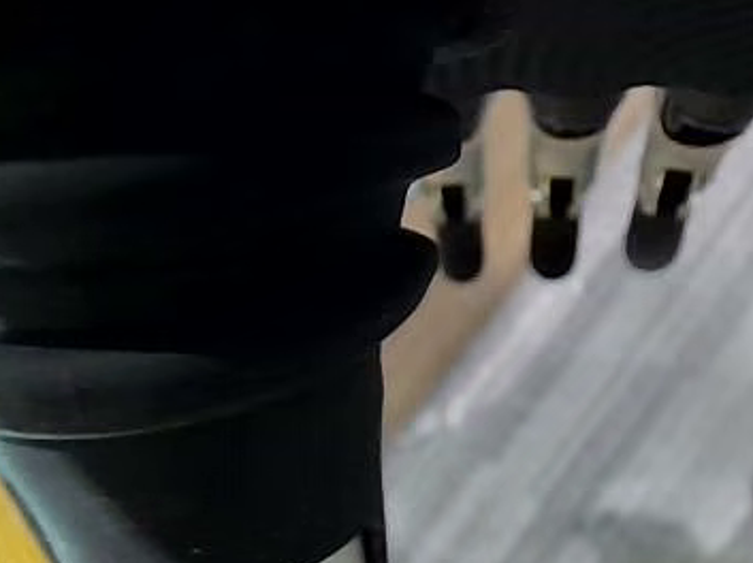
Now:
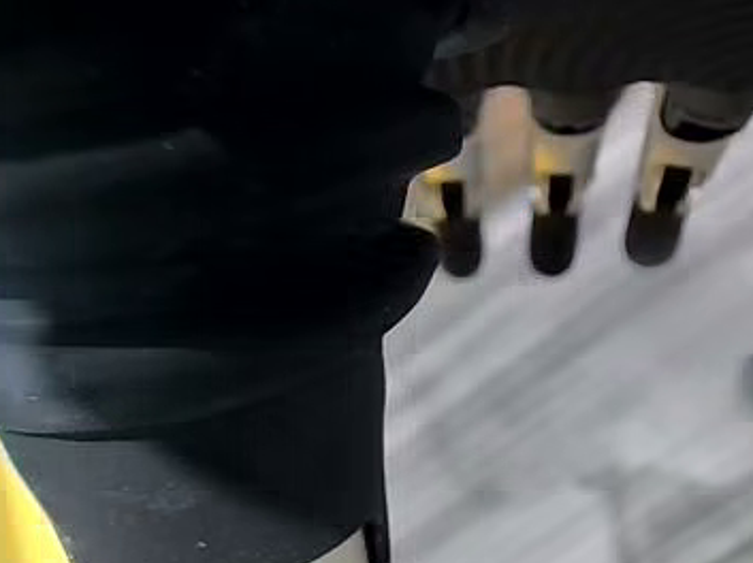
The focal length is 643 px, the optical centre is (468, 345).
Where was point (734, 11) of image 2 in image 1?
on the gripper
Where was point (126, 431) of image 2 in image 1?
on the gripper
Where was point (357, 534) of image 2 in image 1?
on the gripper
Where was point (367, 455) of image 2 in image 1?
on the gripper
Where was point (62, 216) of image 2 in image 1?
on the gripper
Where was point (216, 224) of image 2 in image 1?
on the gripper
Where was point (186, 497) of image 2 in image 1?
on the gripper
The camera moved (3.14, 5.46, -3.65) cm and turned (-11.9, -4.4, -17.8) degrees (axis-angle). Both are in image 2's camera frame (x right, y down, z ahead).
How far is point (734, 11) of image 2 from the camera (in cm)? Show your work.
Match in image 1: it moves with the camera, so can't triangulate
Estimated depth ≈ 8.7 cm
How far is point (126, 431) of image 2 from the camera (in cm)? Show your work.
Match in image 1: it moves with the camera, so can't triangulate
Estimated depth ≈ 6.0 cm
